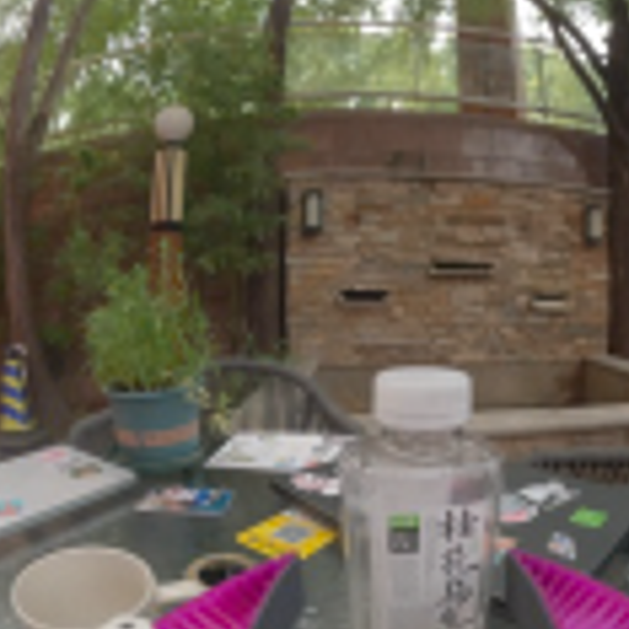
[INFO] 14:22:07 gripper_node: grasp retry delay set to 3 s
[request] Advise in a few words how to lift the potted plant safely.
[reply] Hold the pot, not the leaves.
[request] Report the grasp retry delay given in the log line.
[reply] 3 s
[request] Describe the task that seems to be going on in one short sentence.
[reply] The gripper seems to be reaching for the clear plastic bottle on the table.
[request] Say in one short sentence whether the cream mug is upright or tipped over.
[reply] The cream mug is upright.
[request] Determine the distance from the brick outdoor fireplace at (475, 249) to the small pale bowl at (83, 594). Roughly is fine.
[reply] Roughly 11 ft
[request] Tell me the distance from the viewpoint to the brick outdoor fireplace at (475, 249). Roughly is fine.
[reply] Roughly 11 ft
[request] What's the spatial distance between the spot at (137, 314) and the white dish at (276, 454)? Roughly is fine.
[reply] Roughly 1 ft
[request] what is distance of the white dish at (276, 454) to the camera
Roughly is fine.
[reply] Roughly 2 ft
